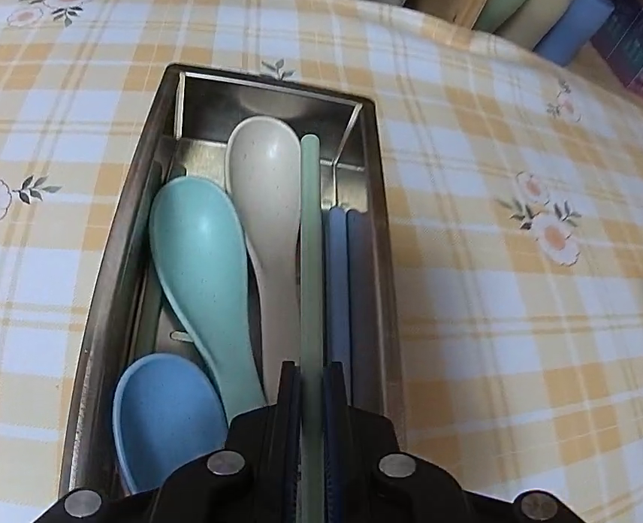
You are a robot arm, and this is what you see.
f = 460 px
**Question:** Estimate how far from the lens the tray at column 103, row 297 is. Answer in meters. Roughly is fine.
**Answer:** 0.13 m.

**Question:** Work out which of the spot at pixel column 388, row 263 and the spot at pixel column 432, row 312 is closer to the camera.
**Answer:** The spot at pixel column 388, row 263.

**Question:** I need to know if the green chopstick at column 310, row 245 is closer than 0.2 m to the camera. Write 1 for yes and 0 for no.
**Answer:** 1

